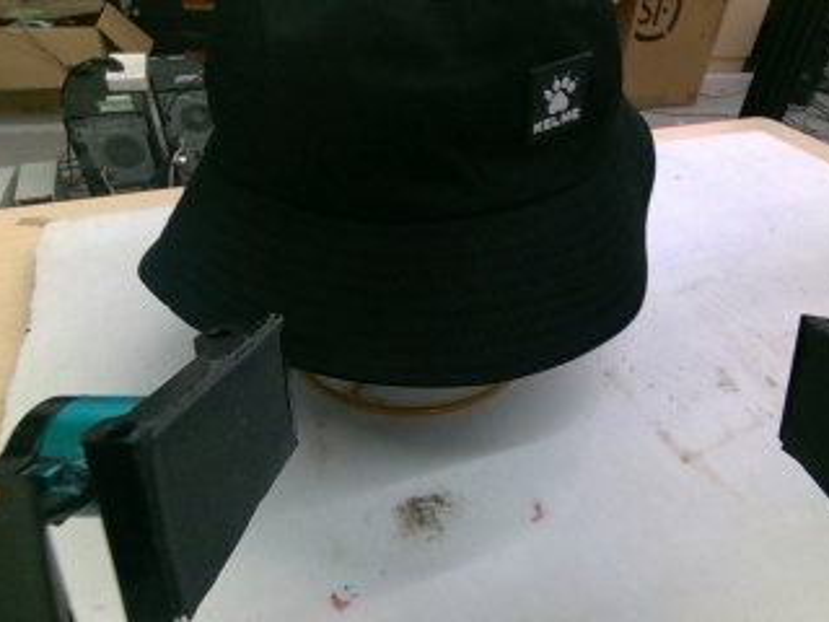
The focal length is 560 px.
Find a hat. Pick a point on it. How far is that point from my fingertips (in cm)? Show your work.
Where the fingertips would meet: at (530, 348), depth ≈ 11.4 cm
Hat: at (413, 182), depth ≈ 21.9 cm
Forward = object depth - fingertip depth = 21.9 - 11.4 = 10.5 cm
Right of the fingertips ≈ -3.6 cm
Down from the fingertips ≈ -5.7 cm
Total distance = sqrt(forward^2 + right^2 + down^2) = sqrt(10.5^2 + (-3.6)^2 + (-5.7)^2) = 12.5 cm
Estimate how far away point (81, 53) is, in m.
2.005
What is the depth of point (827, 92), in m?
3.255
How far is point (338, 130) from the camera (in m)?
0.208
